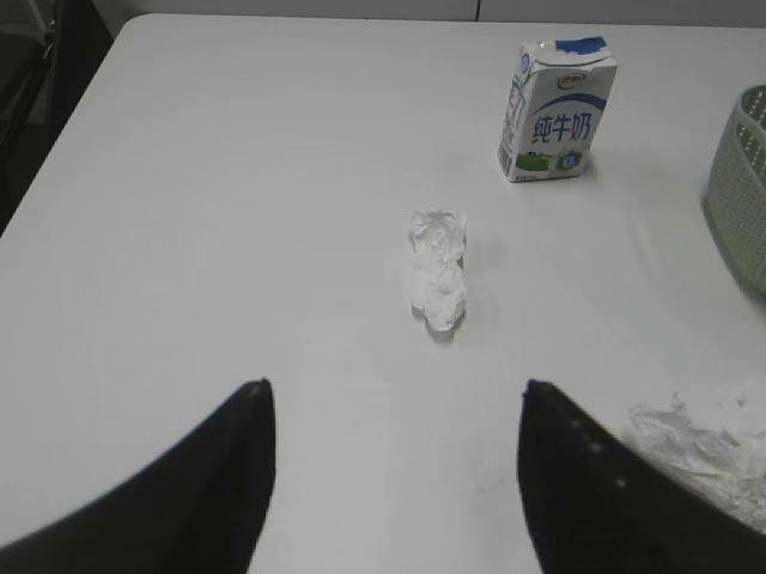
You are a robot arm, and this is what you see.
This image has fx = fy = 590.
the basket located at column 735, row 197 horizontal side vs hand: right
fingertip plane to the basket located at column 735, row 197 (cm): 30.8
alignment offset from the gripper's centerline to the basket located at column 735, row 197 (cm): 24.3 to the right, 3.1 down
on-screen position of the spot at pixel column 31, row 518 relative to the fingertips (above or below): below
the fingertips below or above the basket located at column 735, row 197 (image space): below
